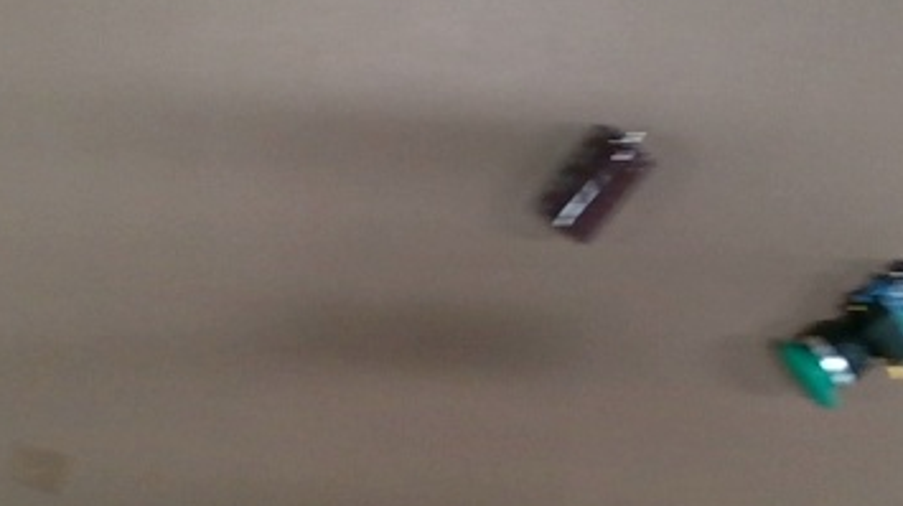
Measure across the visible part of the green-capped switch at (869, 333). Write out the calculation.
Physical size ≈ 4.4 cm
Edges: (844, 298), (899, 374)
Size in the image = sqrt((899 - 844)^2 + (374 - 298)^2) = 94 px
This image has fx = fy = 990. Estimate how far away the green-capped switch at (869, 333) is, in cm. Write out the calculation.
Depth = focal length * physical size / size in the image = 990 * 4.4 / 94 = 46.3 cm
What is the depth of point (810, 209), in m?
0.47
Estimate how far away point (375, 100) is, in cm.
46.6
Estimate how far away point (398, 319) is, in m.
0.49
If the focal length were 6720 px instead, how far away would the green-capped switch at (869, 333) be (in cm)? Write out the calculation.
Depth = focal length * physical size / size in the image = 6720 * 4.4 / 94 = 314.6 cm
